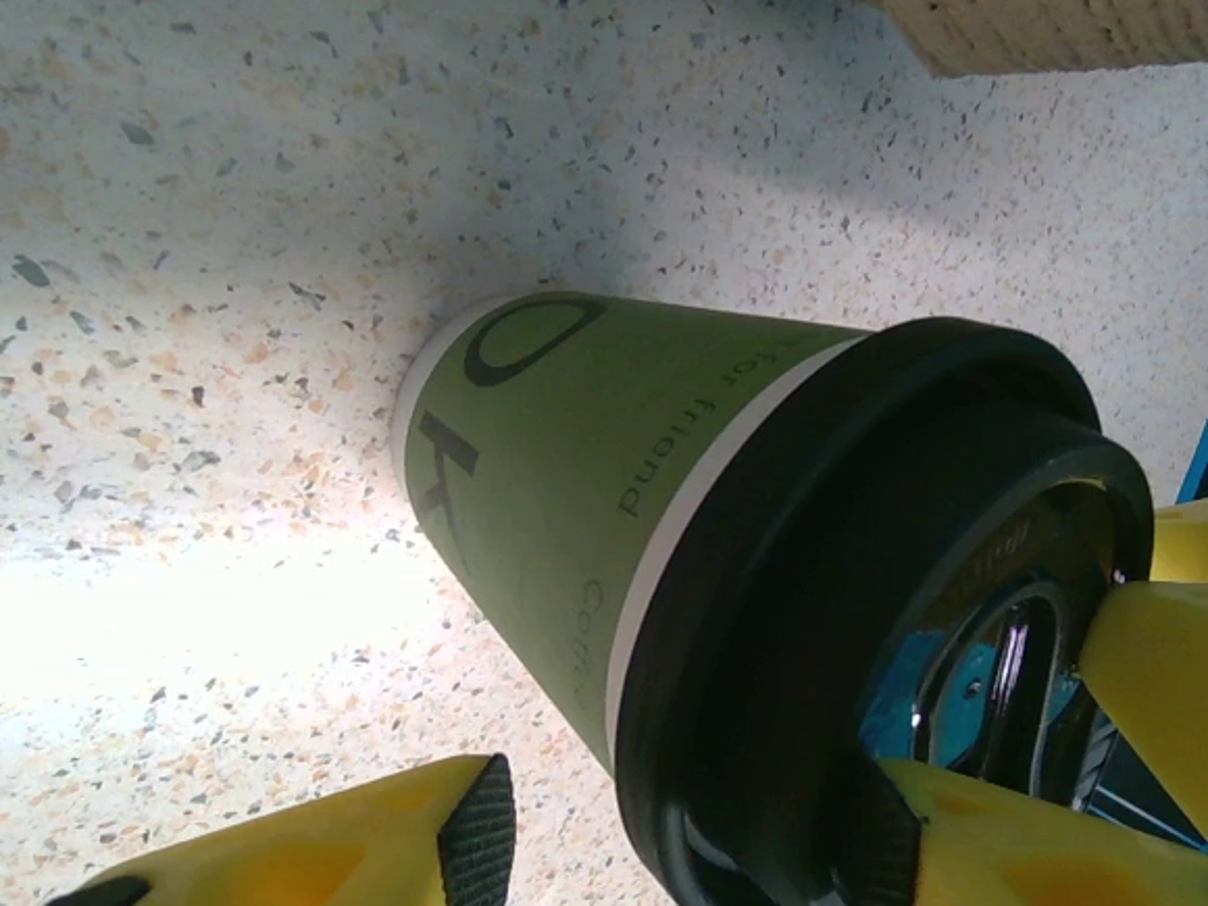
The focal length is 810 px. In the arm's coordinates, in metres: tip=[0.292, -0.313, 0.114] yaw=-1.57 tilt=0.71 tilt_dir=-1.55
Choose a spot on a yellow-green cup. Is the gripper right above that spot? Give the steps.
Yellow-green cup: at (561, 477)
Going straight down, the gripper lands at: (677, 796)
Gap right in the picture ≈ 0.008 m (as if seen from straight overhead; perspective puts the point's pixel left of the landing spot)
Gap up in the picture ≈ 0.026 m
Picture right, in the arm's axes = (cos(yaw), sin(yaw)) = (cos(-1.57), sin(-1.57)) = (0.001, -1.000)
Picture up, in the arm's axes = (-sin(yaw), cos(yaw)) = (1.000, 0.001)
Move = gap right × picture right + gap up × picture up = 0.008 × (0.001, -1.000) + 0.026 × (1.000, 0.001) = (0.026, -0.008) m
New position = tip + move = (0.292, -0.313) + (0.026, -0.008) = (0.318, -0.321) m
Distance to move = √(0.026² + (-0.008)²) = 0.027 m
Lined up (within 0.02 m)? 0.027 ≥ 0.02, so no
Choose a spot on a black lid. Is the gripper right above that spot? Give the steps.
Black lid: at (834, 625)
Going straight down, the gripper lands at: (677, 796)
Gap right in the picture ≈ 0.013 m
Gap up in the picture ≈ 0.023 m
Picture right, in the arm's axes = (cos(yaw), sin(yaw)) = (cos(-1.57), sin(-1.57)) = (0.001, -1.000)
Picture up, in the arm's axes = (-sin(yaw), cos(yaw)) = (1.000, 0.001)
Move = gap right × picture right + gap up × picture up = 0.013 × (0.001, -1.000) + 0.023 × (1.000, 0.001) = (0.023, -0.013) m
New position = tip + move = (0.292, -0.313) + (0.023, -0.013) = (0.315, -0.326) m
Distance to move = √(0.023² + (-0.013)²) = 0.026 m
Lined up (within 0.02 m)? 0.026 ≥ 0.02, so no
